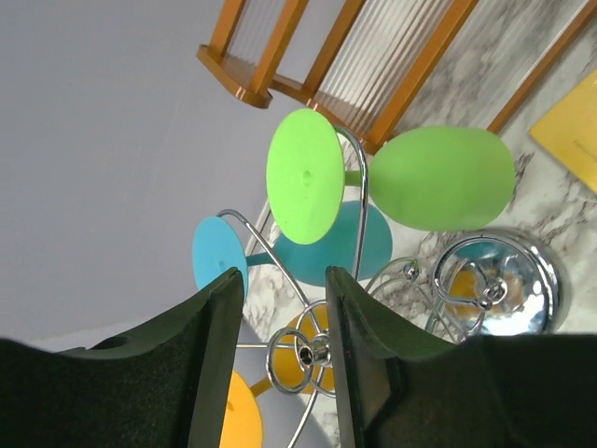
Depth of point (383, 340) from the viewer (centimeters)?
Around 7 centimeters
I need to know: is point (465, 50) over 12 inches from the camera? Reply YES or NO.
YES
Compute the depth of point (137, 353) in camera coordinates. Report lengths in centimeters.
Around 6 centimeters
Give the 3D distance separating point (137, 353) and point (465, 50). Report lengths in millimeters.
Around 539 millimeters
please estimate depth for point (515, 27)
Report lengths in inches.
Around 17 inches
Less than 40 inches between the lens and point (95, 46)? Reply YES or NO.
YES
